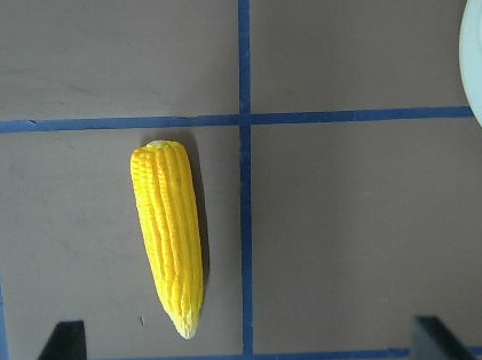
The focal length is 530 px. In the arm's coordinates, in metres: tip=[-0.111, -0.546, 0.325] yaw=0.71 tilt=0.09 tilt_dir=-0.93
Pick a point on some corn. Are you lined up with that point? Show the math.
Corn: pixel (159, 165)
Where the gripper would land: (218, 137)
Offset right in the image ~ -0.050 m
Offset up in the image ~ -0.015 m
Image right, in the arm's axes = (cos(yaw), sin(yaw)) = (cos(0.71), sin(0.71)) = (0.758, 0.652)
Image up, in the arm's axes = (-sin(yaw), cos(yaw)) = (-0.652, 0.758)
Move = offset right * image right + offset up * image up = -0.050 * (0.758, 0.652) + (-0.015) * (-0.652, 0.758) = (-0.028, -0.044) m
Goal = tip + move = (-0.111, -0.546) + (-0.028, -0.044) = (-0.139, -0.590) m
Length of the move = sqrt((-0.028)**2 + (-0.044)**2) = 0.052 m
Lined up (within 0.02 m)? 0.052 >= 0.02, so no
